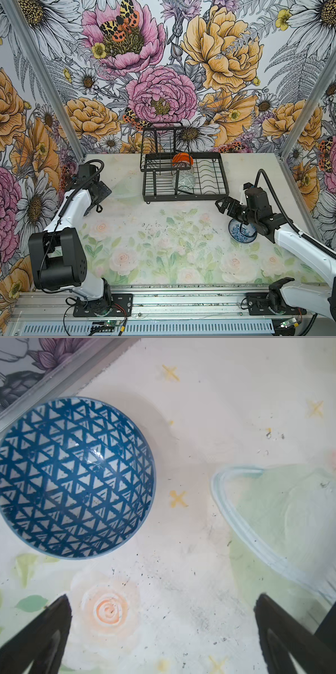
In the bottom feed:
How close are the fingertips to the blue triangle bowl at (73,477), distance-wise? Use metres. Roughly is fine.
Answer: 0.15 metres
